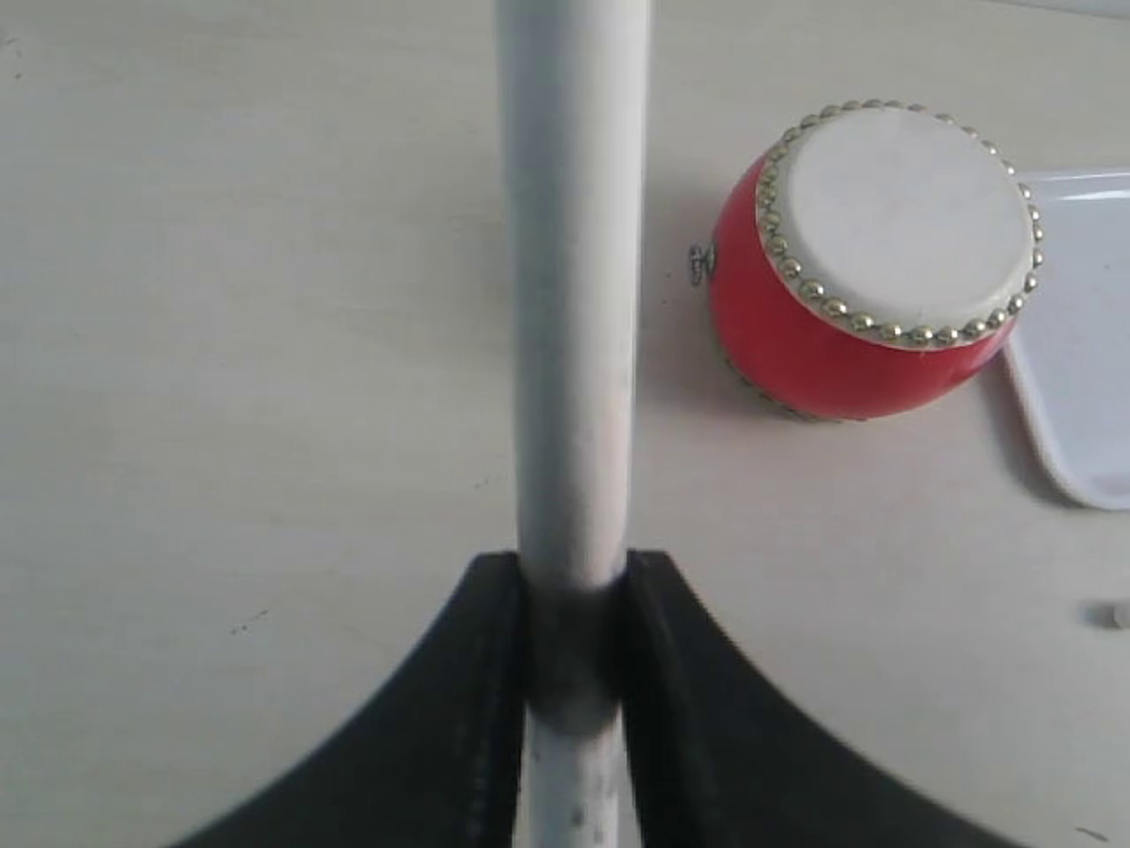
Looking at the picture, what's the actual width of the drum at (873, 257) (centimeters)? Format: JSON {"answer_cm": 13.1}
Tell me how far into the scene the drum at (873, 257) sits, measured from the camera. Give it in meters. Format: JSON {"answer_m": 0.355}
